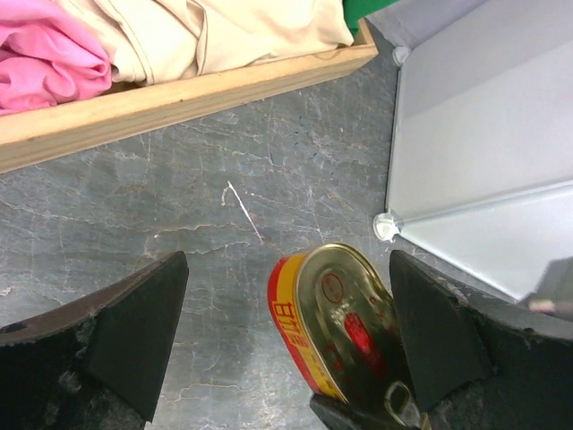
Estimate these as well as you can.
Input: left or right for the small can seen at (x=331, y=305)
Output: Right, I think.
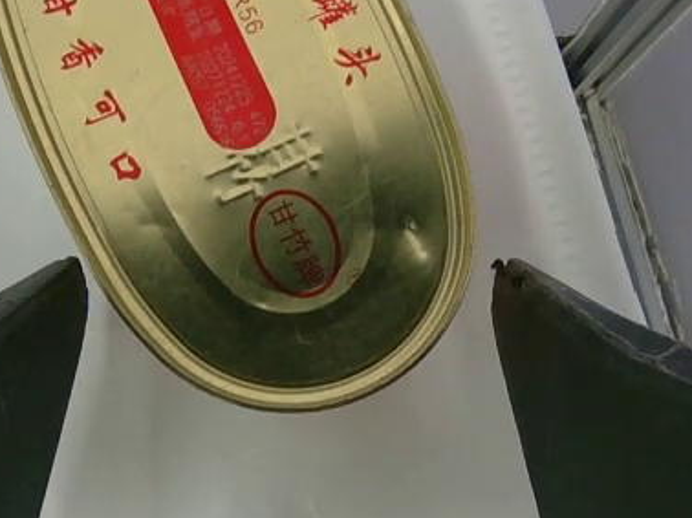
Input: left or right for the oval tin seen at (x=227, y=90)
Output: Left, I think.
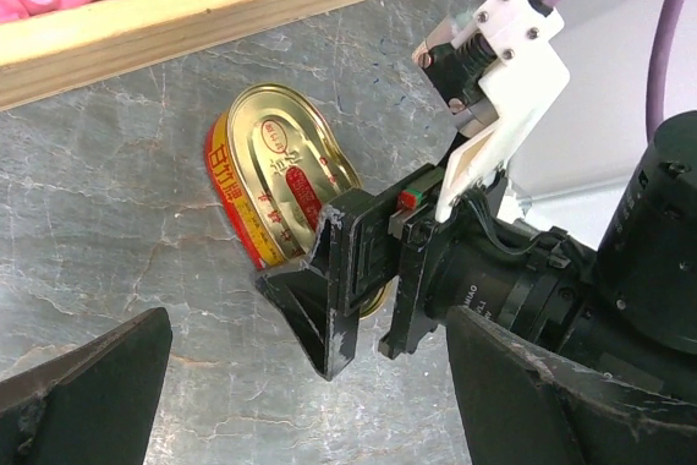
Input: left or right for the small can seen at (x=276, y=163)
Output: Left, I think.
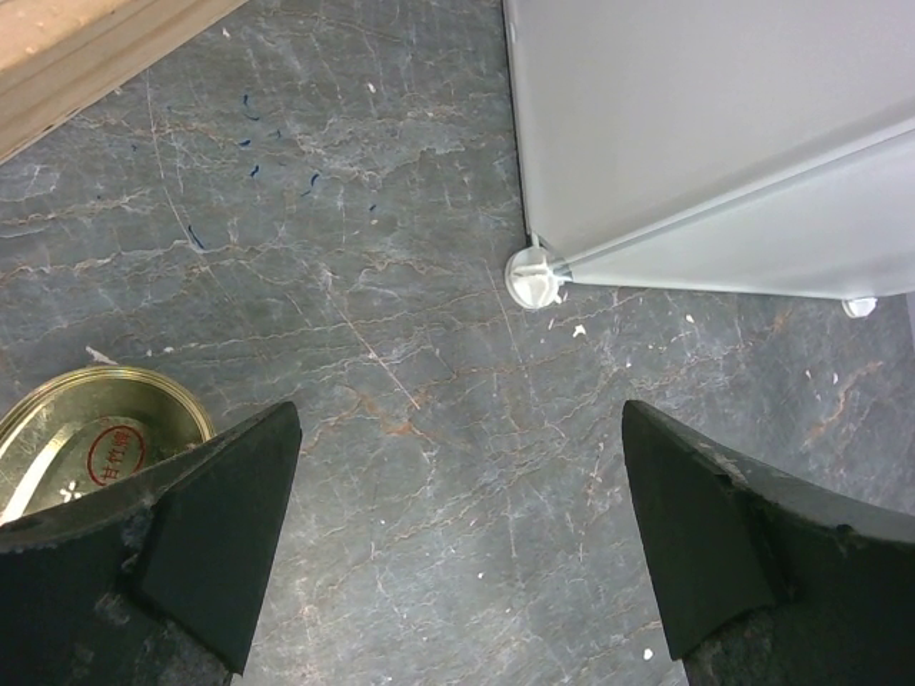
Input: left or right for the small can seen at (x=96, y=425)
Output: Left, I think.
